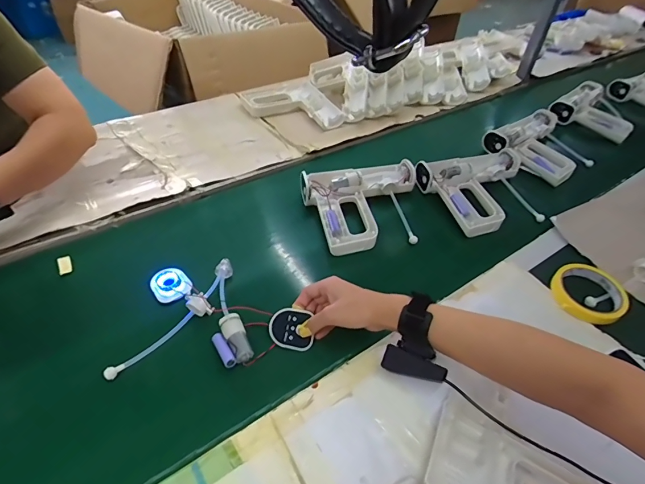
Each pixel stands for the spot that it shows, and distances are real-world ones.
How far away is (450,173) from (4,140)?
31.35 inches

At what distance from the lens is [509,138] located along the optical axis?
2.750ft

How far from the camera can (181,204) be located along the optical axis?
692mm

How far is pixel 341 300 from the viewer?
1.492 ft

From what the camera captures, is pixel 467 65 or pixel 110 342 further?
pixel 467 65

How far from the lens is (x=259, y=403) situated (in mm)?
727

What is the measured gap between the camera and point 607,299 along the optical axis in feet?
1.825

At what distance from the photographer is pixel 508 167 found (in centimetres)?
77.3

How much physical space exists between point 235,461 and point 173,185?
48.9 centimetres

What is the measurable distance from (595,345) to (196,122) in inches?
33.41

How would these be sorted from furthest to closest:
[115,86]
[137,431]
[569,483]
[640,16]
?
[640,16] → [115,86] → [137,431] → [569,483]

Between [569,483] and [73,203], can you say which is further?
[73,203]

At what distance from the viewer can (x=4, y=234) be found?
60.5 centimetres

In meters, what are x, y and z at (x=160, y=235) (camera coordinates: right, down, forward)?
(-0.288, -0.012, 0.695)

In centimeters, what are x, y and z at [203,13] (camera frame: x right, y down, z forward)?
(-41.4, -79.6, 135.6)

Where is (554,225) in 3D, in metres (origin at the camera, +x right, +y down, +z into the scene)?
(0.384, -0.028, 0.645)

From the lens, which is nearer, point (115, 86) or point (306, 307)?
point (306, 307)

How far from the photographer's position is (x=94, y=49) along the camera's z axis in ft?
3.854

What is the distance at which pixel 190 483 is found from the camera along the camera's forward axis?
14.64 inches

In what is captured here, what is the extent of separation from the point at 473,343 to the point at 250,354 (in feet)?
0.837

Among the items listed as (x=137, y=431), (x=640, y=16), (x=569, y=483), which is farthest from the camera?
(x=640, y=16)

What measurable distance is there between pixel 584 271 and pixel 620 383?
0.302m

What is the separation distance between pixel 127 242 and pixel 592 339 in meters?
0.731
